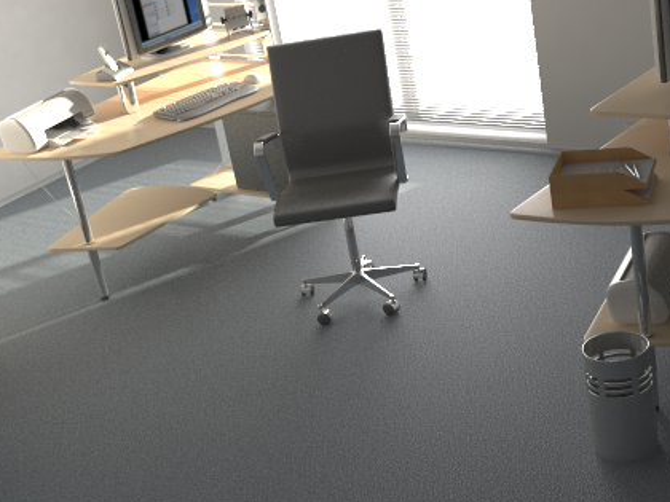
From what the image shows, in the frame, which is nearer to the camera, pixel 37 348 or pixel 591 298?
pixel 591 298

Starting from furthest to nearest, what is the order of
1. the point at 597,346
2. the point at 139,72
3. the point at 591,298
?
the point at 139,72 → the point at 591,298 → the point at 597,346

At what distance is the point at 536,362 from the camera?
17.0 feet

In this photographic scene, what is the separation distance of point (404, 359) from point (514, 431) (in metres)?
0.75

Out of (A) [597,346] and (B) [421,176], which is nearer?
(A) [597,346]

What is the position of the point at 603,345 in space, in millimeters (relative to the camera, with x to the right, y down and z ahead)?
(860, 302, 4511)

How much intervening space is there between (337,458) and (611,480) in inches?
37.7

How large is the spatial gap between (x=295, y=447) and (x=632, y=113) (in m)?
1.62

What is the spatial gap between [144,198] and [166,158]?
1519 mm

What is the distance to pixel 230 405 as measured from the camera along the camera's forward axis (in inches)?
209

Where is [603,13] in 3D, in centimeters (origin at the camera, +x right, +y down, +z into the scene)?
(126, -111, 671)

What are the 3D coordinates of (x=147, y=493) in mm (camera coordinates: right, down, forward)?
(-644, 833, 4820)

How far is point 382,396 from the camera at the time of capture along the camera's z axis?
5.16 m

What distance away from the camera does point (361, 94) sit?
19.3ft

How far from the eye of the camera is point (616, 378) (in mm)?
4335

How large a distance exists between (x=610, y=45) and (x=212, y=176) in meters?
2.14

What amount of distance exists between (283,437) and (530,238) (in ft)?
5.86

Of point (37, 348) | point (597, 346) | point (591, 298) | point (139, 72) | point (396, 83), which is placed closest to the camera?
point (597, 346)

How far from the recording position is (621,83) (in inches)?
268

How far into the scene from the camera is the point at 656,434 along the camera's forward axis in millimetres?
4472

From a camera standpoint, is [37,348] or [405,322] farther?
[37,348]

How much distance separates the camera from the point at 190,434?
516cm

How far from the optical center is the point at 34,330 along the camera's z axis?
20.7 ft
